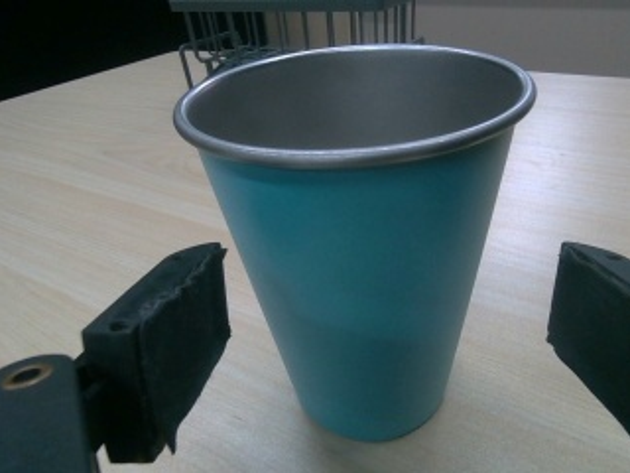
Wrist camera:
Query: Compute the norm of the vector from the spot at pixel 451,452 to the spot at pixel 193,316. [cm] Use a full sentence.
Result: In the real scene, the spot at pixel 451,452 and the spot at pixel 193,316 are separated by 10.9 cm, point to point.
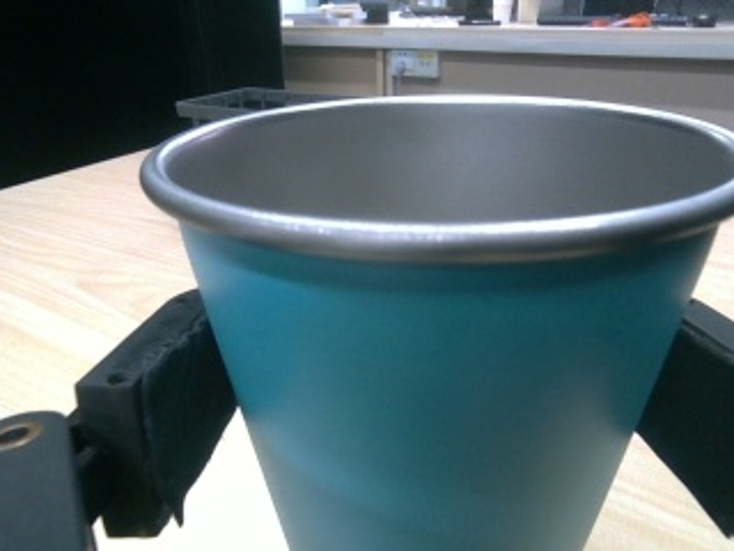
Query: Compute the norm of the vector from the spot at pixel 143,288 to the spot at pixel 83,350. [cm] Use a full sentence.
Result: In the real scene, the spot at pixel 143,288 and the spot at pixel 83,350 are separated by 7.2 cm, point to point.
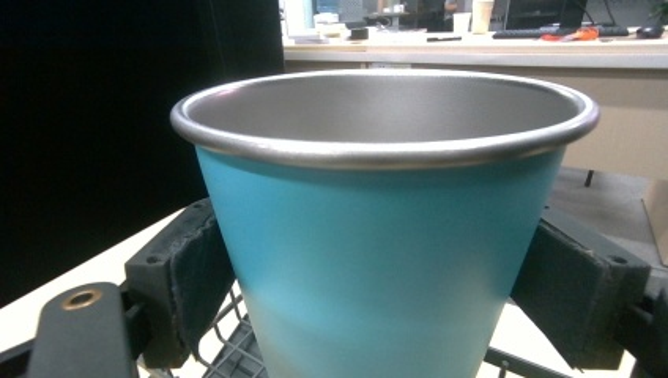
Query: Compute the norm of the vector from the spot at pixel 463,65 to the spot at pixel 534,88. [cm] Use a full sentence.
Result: In the real scene, the spot at pixel 463,65 and the spot at pixel 534,88 are separated by 135.8 cm, point to point.
